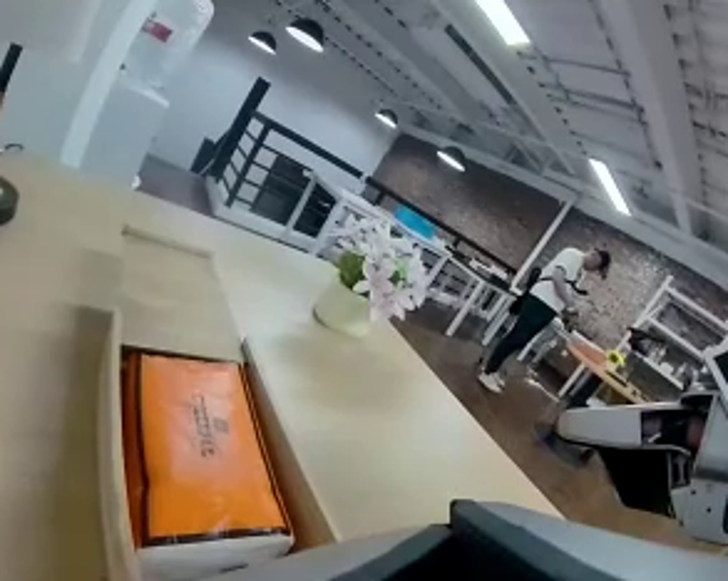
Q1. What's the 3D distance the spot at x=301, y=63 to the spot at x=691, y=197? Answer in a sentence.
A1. From the spot at x=301, y=63 to the spot at x=691, y=197 it is 513 cm.

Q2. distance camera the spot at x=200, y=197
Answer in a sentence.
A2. The depth of the spot at x=200, y=197 is 378 cm.

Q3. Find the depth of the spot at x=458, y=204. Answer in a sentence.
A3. From where the picture was taken, the spot at x=458, y=204 is about 518 cm away.

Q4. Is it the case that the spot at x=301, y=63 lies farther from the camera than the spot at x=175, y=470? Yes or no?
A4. yes

